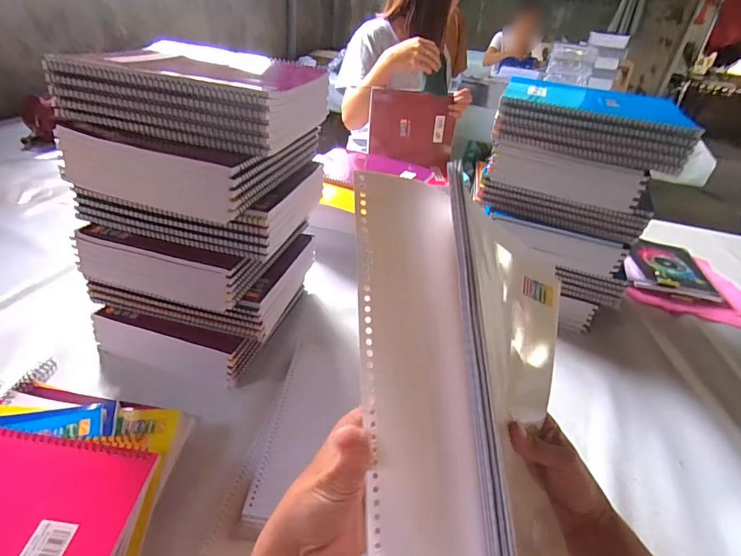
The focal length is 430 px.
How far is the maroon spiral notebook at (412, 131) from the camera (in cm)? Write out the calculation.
Edge pixels: (369, 131), (454, 131)
Real size ~ 23.7 cm
Size in pixels = 454 - 369 = 85 px
Depth = focal length * real size / size in pixels = 430 * 23.7 / 85 = 119.9 cm
